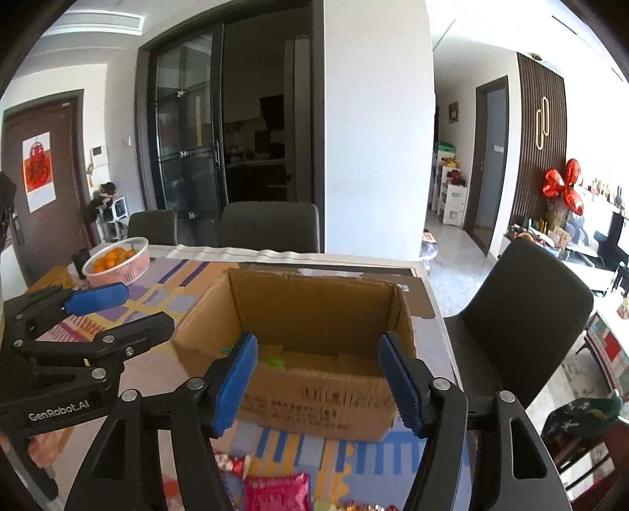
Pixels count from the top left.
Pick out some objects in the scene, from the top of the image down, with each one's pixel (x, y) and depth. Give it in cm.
white storage shelf: [451, 202], 302.8 cm
dark gray chair: [277, 226], 80.6 cm
dark gray chair: [159, 227], 83.0 cm
pink plastic basket: [127, 272], 54.1 cm
cardboard box: [370, 398], 17.9 cm
red wrapped candy: [239, 467], 20.1 cm

